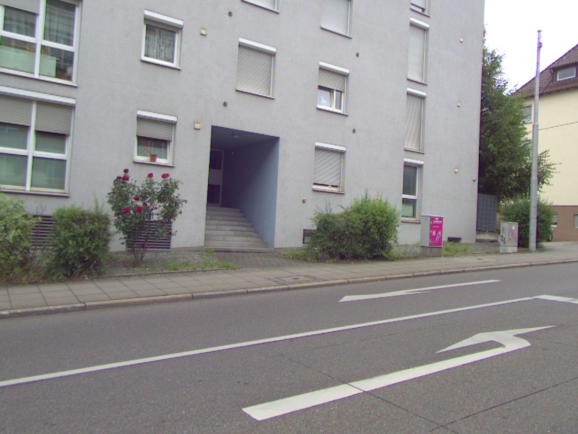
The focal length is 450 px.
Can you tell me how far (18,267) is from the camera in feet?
28.5

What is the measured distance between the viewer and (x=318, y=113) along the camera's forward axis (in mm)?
15876

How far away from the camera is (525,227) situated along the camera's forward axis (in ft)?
62.8

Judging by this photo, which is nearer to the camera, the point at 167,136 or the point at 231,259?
the point at 231,259

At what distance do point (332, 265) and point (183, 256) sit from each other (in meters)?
3.87

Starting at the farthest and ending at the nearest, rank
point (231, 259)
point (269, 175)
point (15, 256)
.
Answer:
point (269, 175) → point (231, 259) → point (15, 256)

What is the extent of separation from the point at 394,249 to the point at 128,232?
807cm

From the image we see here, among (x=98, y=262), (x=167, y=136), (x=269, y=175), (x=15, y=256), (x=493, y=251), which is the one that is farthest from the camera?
(x=493, y=251)

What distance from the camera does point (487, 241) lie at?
66.8 feet

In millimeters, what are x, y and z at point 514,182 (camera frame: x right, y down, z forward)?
(10779, -1603, 22819)

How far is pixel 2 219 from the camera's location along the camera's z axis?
27.4ft

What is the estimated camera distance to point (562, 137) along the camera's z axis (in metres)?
37.1

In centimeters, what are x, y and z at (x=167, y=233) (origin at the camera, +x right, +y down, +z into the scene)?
(-285, 36, 1047)

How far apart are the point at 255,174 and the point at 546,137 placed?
31337 mm

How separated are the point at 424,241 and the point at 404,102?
20.9ft

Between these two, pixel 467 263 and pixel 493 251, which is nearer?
pixel 467 263

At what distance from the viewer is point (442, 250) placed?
15789mm

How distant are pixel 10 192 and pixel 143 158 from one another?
3.41 meters

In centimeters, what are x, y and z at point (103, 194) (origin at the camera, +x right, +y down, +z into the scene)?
(-492, -57, 1169)

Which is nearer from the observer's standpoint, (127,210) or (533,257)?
(127,210)

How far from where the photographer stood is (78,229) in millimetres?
9028

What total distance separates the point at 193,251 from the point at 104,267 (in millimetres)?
3234

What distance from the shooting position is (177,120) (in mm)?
12854
